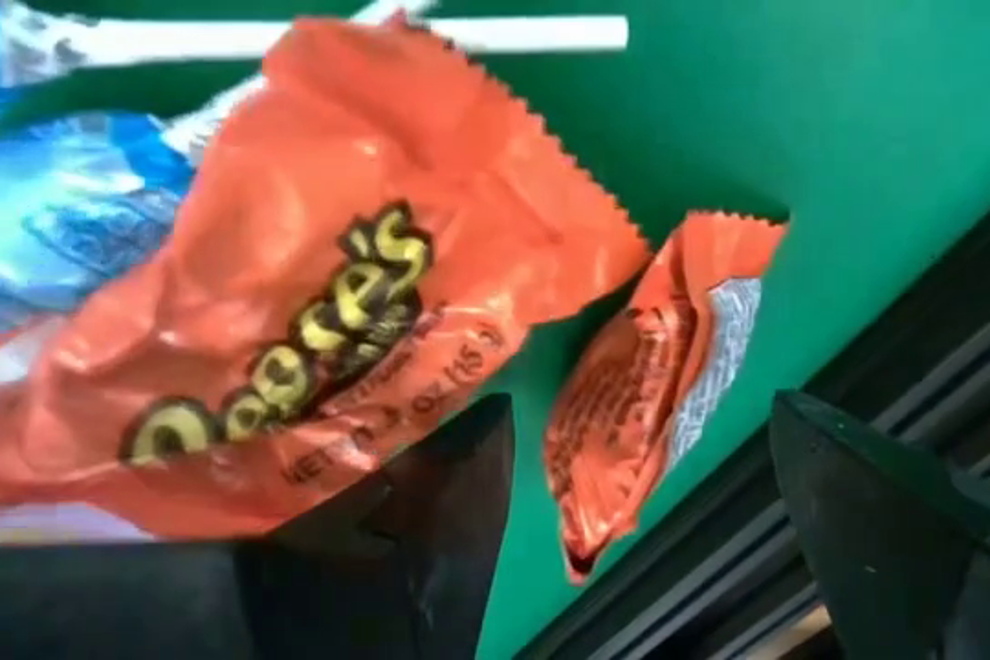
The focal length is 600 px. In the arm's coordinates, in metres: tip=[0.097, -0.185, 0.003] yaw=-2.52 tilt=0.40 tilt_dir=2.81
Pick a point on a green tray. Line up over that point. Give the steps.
Green tray: at (864, 112)
Going straight down, the gripper lands at: (638, 431)
Error right in the picture ≈ 0.037 m
Error up in the picture ≈ 0.051 m
Picture right, in the arm's axes = (cos(yaw), sin(yaw)) = (cos(-2.52), sin(-2.52)) = (-0.813, -0.582)
Picture up, in the arm's axes = (-sin(yaw), cos(yaw)) = (0.582, -0.813)
Move = error right · picture right + error up · picture up = 0.037 · (-0.813, -0.582) + 0.051 · (0.582, -0.813) = (0.000, -0.063) m
Target = tip + move = (0.097, -0.185) + (0.000, -0.063) = (0.097, -0.248) m
Distance to move = √(0.000² + (-0.063)²) = 0.063 m
Lined up already (within 0.02 m)? 0.063 ≥ 0.02, so no
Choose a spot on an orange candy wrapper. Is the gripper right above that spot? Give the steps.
Orange candy wrapper: at (655, 369)
Going straight down, the gripper lands at: (638, 431)
Error right in the picture ≈ -0.001 m
Error up in the picture ≈ 0.022 m
Picture right, in the arm's axes = (cos(yaw), sin(yaw)) = (cos(-2.52), sin(-2.52)) = (-0.813, -0.582)
Picture up, in the arm's axes = (-sin(yaw), cos(yaw)) = (0.582, -0.813)
Move = error right · picture right + error up · picture up = -0.001 · (-0.813, -0.582) + 0.022 · (0.582, -0.813) = (0.014, -0.017) m
Target = tip + move = (0.097, -0.185) + (0.014, -0.017) = (0.111, -0.202) m
Distance to move = √(0.014² + (-0.017)²) = 0.022 m
Lined up (within 0.02 m)? 0.022 ≥ 0.02, so no
